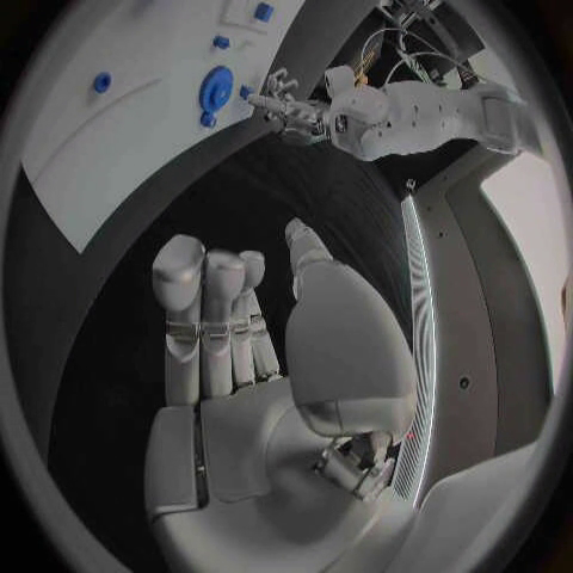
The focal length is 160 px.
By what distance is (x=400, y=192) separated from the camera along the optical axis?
2.197 meters

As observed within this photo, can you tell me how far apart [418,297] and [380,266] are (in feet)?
1.964

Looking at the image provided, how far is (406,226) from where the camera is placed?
6.034 feet

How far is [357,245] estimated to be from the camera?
1.035m

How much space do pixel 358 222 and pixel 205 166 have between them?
116.4cm

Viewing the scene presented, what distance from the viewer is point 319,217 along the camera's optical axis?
3.003 feet

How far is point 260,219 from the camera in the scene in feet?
2.355

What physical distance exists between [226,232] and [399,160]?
291.1cm

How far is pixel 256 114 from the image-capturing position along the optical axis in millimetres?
304

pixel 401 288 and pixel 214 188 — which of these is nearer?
pixel 214 188

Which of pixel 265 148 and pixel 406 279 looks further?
pixel 406 279

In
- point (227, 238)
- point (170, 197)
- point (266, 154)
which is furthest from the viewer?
point (266, 154)

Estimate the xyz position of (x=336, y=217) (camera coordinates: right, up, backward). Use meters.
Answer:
(0.361, 0.368, -1.000)

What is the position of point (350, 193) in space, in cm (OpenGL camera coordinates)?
(58.7, 63.8, -122.1)

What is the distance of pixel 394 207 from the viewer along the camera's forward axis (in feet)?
6.076

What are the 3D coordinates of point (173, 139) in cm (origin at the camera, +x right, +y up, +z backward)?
(-14.9, 16.3, -15.6)

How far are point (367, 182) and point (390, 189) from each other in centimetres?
101.1

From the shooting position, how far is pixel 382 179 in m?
1.982

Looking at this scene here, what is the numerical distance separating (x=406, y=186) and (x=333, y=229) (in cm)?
238.6

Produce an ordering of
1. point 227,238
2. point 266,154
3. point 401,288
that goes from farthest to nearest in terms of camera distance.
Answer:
point 401,288, point 266,154, point 227,238

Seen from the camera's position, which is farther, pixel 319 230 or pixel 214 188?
pixel 319 230

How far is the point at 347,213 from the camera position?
109.6 centimetres

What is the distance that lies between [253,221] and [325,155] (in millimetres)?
1028
